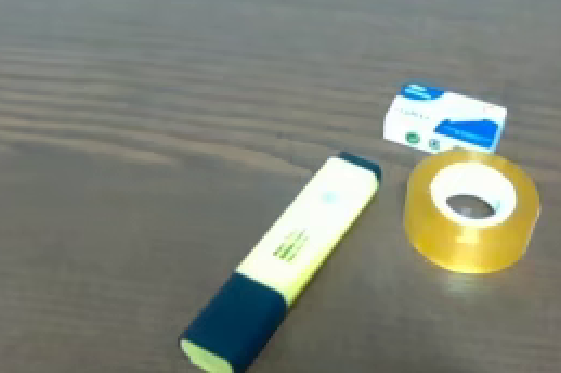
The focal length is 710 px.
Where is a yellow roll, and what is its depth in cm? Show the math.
Position in the image: (464, 243)
Opposite edges: (406, 211), (538, 211)
Size in pixels = 538 - 406 = 132 px
True size ≈ 5.4 cm
Distance from the camera = focal length * true size / size in pixels = 710 * 5.4 / 132 = 29.0 cm
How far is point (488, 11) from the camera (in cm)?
42.9
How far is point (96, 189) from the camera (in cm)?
30.7
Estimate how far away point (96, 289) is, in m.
0.272
